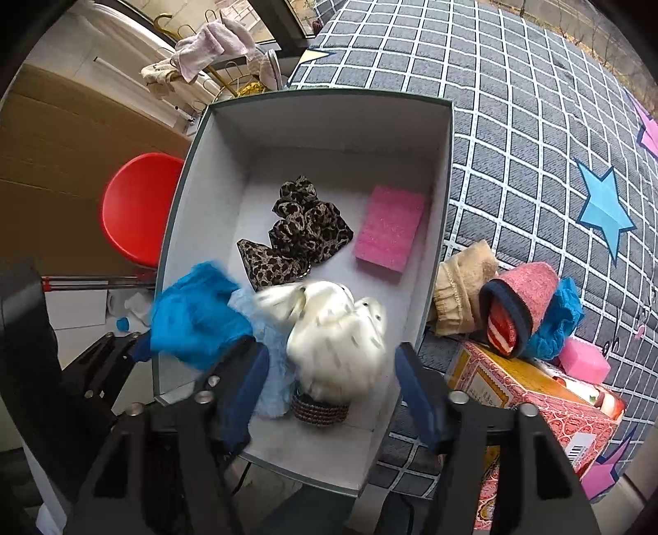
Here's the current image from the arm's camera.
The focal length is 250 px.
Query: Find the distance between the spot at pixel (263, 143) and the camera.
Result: 24.9 centimeters.
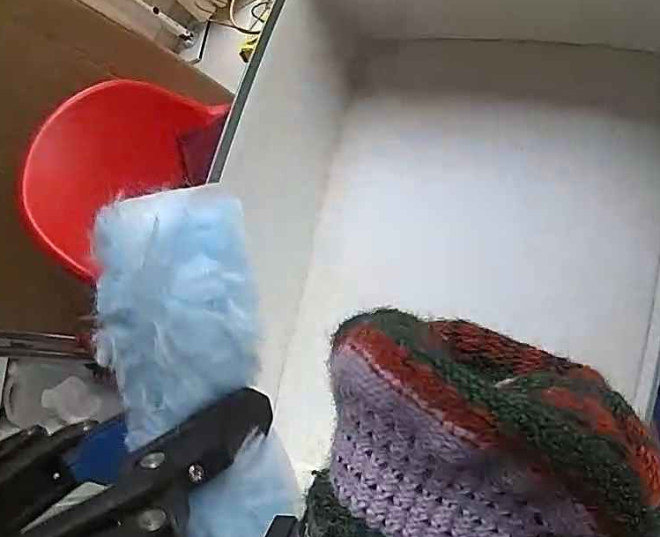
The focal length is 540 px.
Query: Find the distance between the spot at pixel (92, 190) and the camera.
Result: 65.6 centimeters.
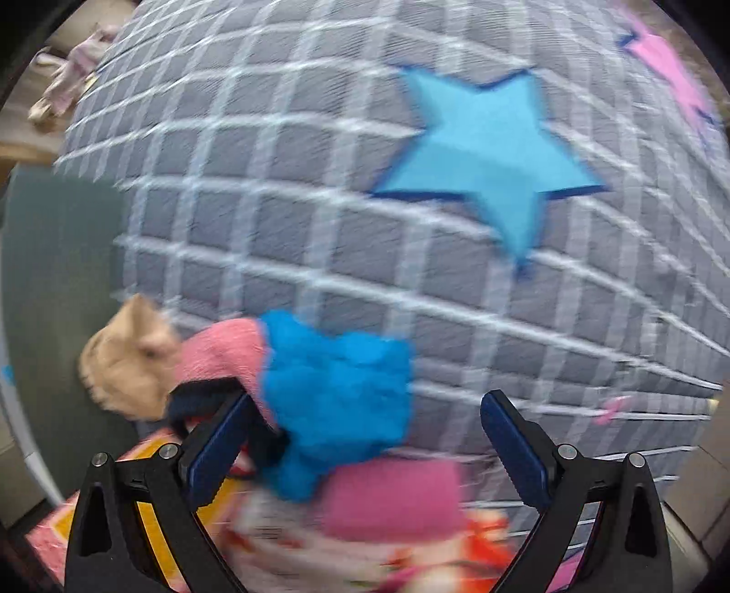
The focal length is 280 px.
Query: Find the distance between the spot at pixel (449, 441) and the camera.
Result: 13.9 centimeters.
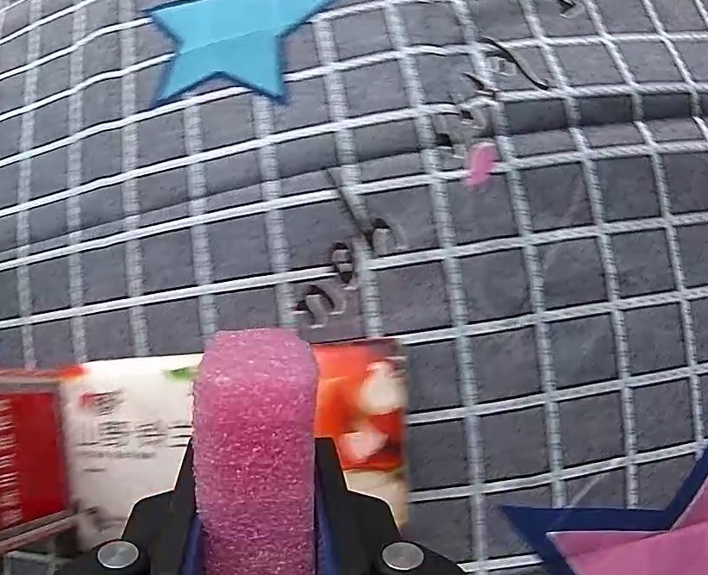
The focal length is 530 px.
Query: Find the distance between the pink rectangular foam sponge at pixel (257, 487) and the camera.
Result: 8.9 centimeters.
